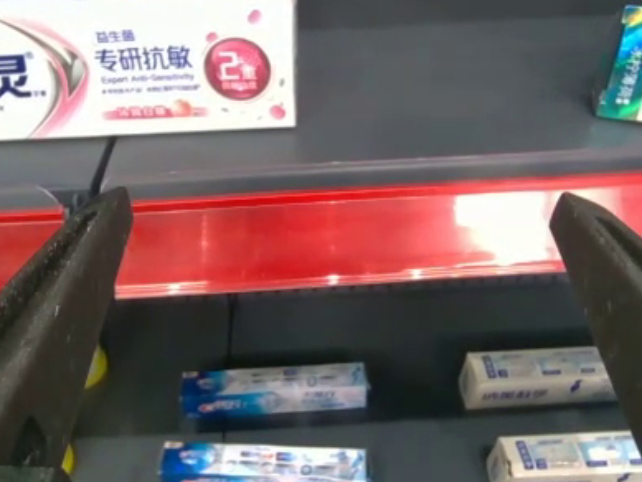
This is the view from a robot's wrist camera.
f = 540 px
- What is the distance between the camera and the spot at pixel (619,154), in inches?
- ~9.2 inches
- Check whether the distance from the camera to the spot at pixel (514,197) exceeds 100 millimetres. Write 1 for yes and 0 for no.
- 1
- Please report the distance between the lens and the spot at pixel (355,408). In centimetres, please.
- ~61.0 centimetres
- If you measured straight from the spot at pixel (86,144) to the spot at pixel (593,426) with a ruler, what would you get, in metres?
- ~0.583 metres
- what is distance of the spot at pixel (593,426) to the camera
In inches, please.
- ~23.4 inches
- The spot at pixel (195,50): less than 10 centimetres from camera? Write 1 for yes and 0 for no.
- 0
